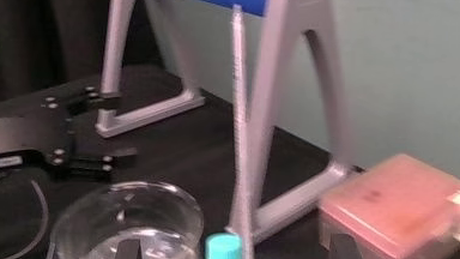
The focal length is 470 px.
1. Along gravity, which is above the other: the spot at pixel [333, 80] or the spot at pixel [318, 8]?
The spot at pixel [318, 8].
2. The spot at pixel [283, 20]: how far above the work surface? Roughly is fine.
8 inches.
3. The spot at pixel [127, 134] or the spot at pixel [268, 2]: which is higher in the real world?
The spot at pixel [268, 2].
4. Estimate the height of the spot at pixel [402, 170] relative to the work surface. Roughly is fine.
2 inches.
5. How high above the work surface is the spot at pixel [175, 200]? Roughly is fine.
4 inches.
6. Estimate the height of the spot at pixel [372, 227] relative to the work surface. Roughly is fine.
2 inches.
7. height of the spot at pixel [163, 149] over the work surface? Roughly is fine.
0 inches.
